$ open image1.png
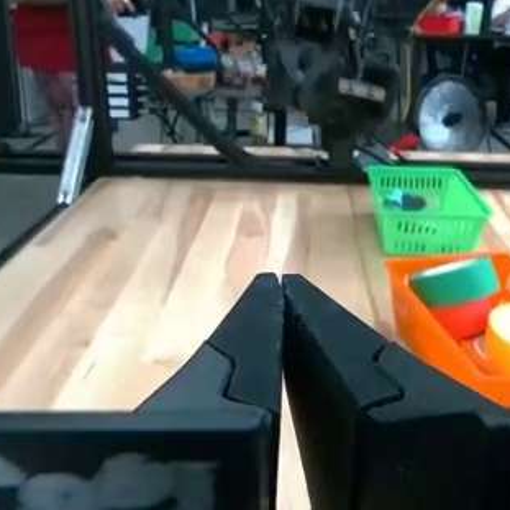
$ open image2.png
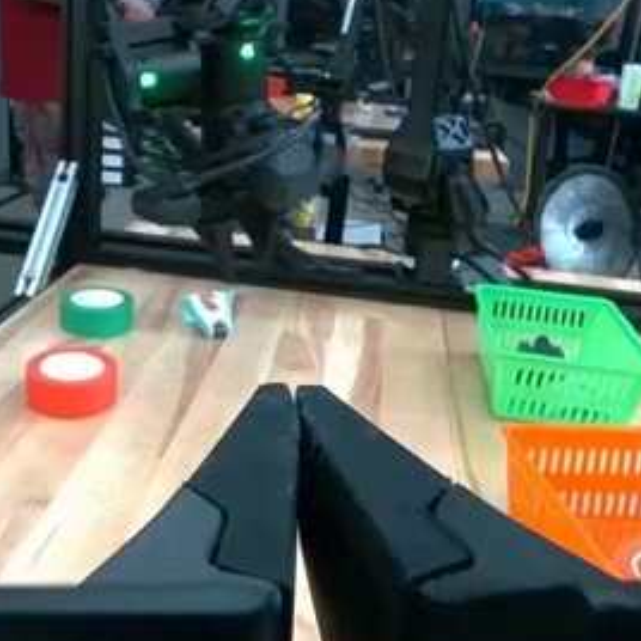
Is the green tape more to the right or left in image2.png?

left

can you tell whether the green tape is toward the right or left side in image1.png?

right

